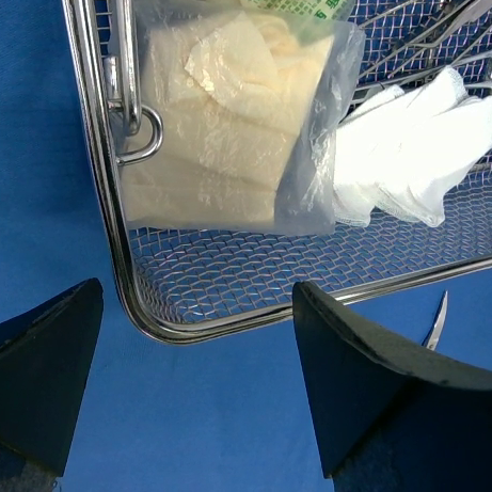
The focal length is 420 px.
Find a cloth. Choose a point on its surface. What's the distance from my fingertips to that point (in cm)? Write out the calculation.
Where the fingertips would meet: pixel (198, 289), depth: about 14.9 cm
Cloth: pixel (410, 145), depth: about 20.3 cm
Ahead = object depth - fingertip depth = 20.3 - 14.9 = 5.4 cm
Right of the fingertips: about 10.1 cm
Down from the fingertips: about -6.3 cm
Total distance = sqrt(ahead^2 + right^2 + down^2) = sqrt(5.4^2 + 10.1^2 + (-6.3)^2) = 13.1 cm
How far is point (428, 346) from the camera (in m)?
0.318
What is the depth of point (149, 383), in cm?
24.3
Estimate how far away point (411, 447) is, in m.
0.063
